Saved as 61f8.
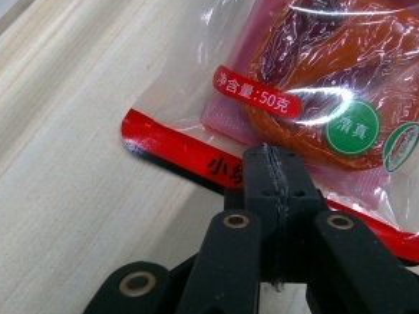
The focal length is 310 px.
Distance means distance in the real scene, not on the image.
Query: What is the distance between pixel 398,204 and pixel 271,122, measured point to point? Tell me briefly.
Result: Roughly 6.2 cm in a straight line.
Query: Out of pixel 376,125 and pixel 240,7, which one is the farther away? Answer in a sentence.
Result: The more distant is pixel 240,7.
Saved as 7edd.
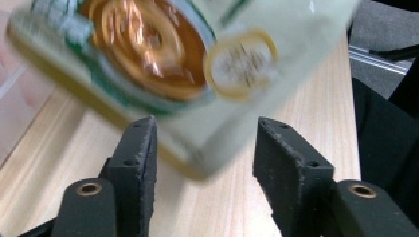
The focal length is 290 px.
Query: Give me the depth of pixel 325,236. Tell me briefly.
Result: Somewhere near 7.7 cm.
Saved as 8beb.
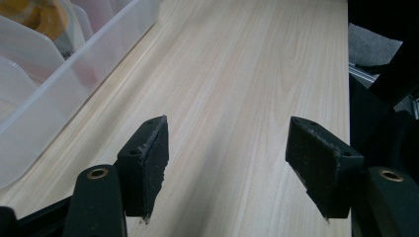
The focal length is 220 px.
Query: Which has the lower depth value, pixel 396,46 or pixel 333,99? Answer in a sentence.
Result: Pretty sure it's pixel 333,99.
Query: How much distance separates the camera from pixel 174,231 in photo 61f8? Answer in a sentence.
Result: The camera is 10.8 cm from pixel 174,231 in photo 61f8.
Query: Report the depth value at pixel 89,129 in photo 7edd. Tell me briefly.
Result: 19.0 cm, roughly.
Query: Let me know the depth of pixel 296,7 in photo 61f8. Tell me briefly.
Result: Somewhere near 10.0 cm.
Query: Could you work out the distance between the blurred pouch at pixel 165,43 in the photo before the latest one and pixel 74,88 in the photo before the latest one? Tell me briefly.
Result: Straight line: 5.1 cm.
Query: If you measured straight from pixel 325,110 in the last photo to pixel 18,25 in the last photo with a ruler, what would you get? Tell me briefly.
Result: Close to 24.5 cm.
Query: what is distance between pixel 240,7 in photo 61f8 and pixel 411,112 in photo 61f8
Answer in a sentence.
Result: It's about 8.1 cm.
